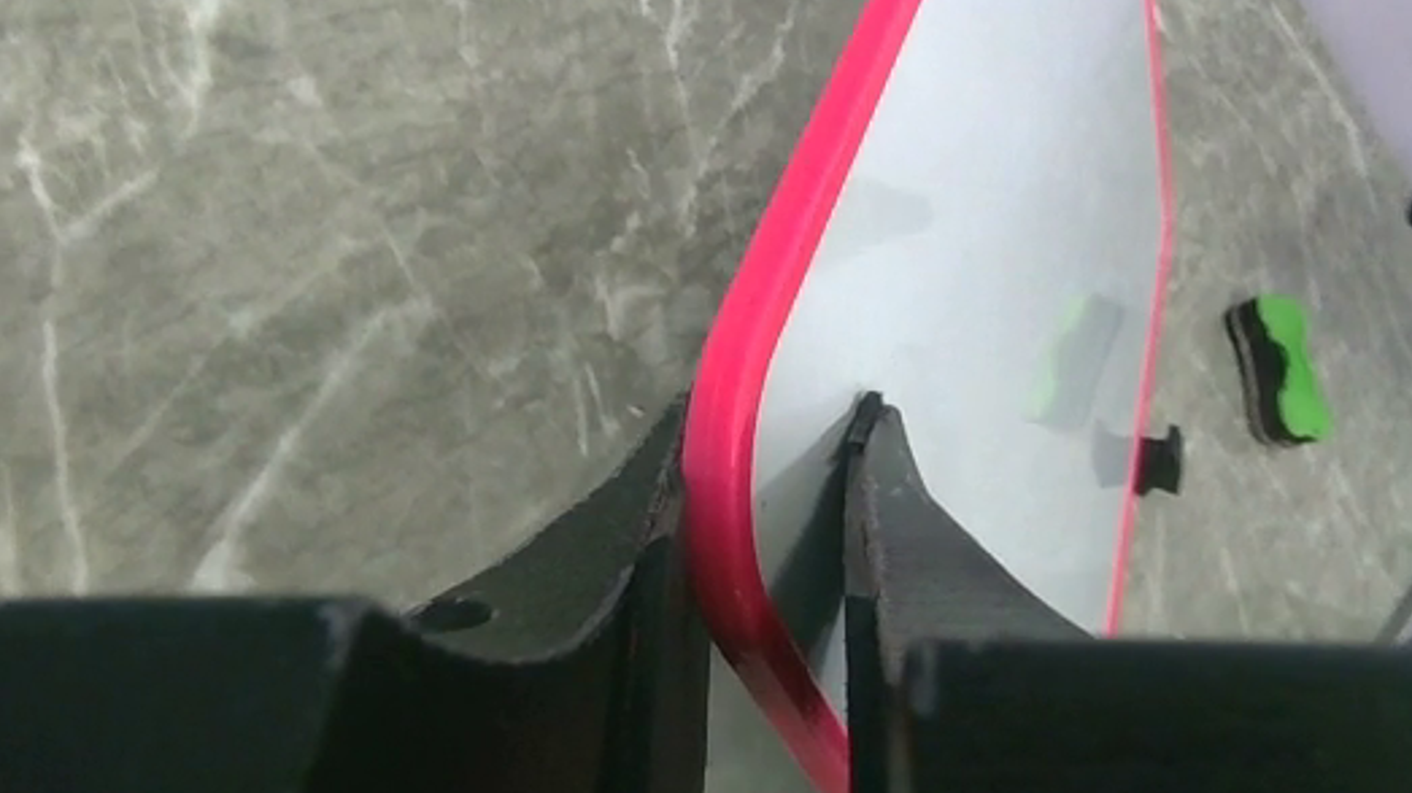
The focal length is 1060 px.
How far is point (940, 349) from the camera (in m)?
0.167
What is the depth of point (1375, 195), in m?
0.673
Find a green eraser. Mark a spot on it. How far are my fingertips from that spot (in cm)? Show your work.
Where the fingertips would meet: at (785, 426), depth ≈ 14.9 cm
Green eraser: at (1267, 327), depth ≈ 50.9 cm
Ahead = object depth - fingertip depth = 50.9 - 14.9 = 36.0 cm
Right of the fingertips ≈ 21.8 cm
Down from the fingertips ≈ -0.5 cm
Straight-line distance = sqrt(ahead^2 + right^2 + down^2) = sqrt(36.0^2 + 21.8^2 + (-0.5)^2) = 42.1 cm
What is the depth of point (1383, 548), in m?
0.530
